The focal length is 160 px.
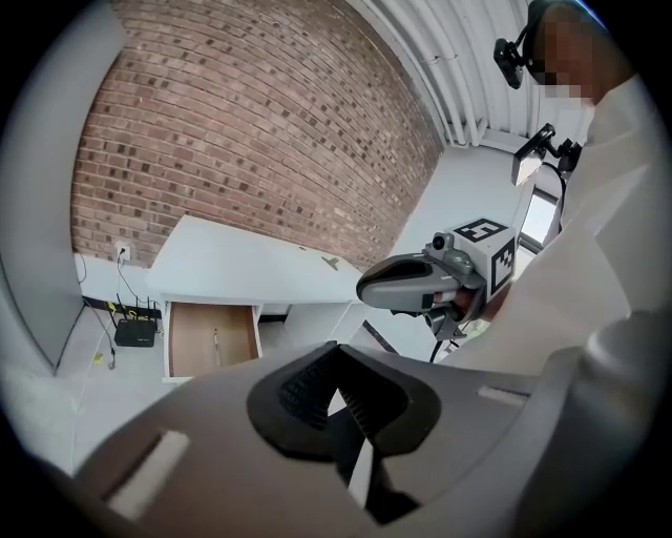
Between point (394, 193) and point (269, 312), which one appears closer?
point (269, 312)

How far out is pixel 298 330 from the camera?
1212 mm

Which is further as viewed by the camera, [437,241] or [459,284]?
[437,241]

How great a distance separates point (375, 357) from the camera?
0.084 m

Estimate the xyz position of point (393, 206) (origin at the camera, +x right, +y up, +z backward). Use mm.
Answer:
(618, 644, -1556)

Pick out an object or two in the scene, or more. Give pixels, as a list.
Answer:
- black router (133, 332)

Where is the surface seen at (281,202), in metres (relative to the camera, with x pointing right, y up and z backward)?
(-0.334, 0.413, -0.936)

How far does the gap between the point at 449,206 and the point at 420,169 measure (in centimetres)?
54.0

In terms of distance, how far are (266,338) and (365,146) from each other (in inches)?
66.84

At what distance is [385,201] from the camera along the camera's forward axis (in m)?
1.455

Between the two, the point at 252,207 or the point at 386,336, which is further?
the point at 386,336

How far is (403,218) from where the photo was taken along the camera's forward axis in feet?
5.824

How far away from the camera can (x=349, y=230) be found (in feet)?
4.544

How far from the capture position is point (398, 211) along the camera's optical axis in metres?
1.652

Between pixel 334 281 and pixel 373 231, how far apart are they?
0.929m

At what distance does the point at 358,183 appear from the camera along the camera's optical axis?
1179 millimetres

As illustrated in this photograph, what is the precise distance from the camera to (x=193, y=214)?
67.0cm

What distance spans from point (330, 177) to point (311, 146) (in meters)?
0.245
